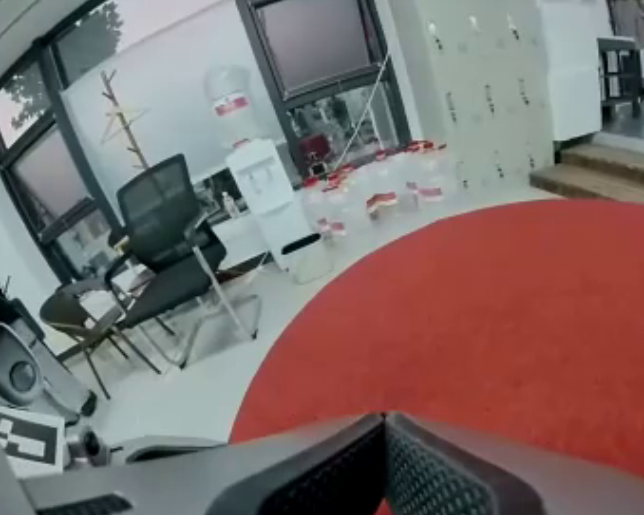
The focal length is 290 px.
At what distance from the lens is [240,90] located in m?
1.599

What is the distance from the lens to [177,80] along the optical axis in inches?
78.83

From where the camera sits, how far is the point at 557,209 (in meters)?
0.268

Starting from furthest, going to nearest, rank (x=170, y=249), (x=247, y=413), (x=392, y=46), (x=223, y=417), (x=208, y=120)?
(x=208, y=120) > (x=392, y=46) > (x=170, y=249) > (x=223, y=417) > (x=247, y=413)

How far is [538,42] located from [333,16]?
1480 mm

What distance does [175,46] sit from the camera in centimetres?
189.9

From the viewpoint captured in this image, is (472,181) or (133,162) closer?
(472,181)

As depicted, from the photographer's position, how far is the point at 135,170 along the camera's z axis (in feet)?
7.403

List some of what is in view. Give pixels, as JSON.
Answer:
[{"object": "red cloth", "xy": [597, 350]}]

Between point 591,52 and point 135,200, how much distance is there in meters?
3.085

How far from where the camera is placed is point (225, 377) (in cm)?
131.5

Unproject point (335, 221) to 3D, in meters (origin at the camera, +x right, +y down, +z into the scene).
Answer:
(0.077, -0.219, 1.752)

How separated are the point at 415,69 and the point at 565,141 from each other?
49.41 inches

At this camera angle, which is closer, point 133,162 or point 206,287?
point 206,287

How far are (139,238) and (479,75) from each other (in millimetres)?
2140

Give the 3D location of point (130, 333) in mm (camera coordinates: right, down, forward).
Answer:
(-1544, 568, 2139)

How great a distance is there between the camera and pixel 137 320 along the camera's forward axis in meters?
1.223

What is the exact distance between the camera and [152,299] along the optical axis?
1308 mm
